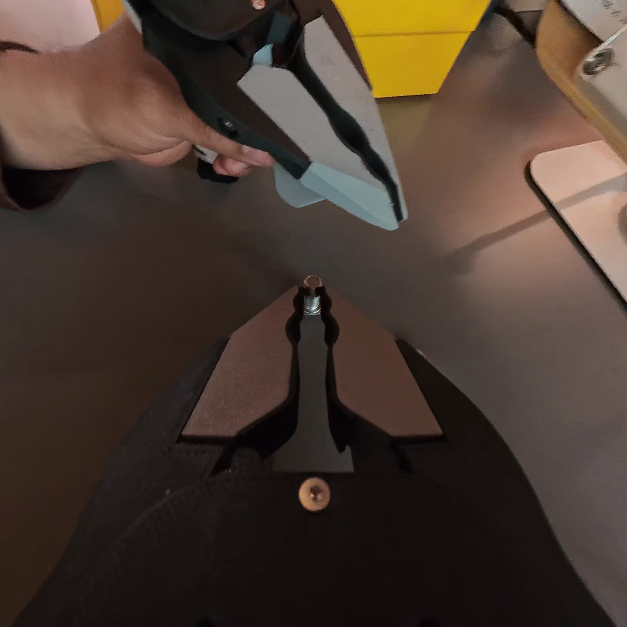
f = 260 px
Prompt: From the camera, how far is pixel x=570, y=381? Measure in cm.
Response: 17.9 cm from the camera.

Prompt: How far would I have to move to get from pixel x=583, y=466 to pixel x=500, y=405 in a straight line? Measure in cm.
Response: Roughly 5.7 cm in a straight line.

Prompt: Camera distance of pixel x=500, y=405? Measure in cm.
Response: It's roughly 17.0 cm from the lens.

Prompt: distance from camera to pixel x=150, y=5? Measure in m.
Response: That's 0.095 m.

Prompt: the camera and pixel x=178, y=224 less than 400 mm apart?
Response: Yes.

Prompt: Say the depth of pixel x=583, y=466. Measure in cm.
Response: Depth: 16.1 cm.

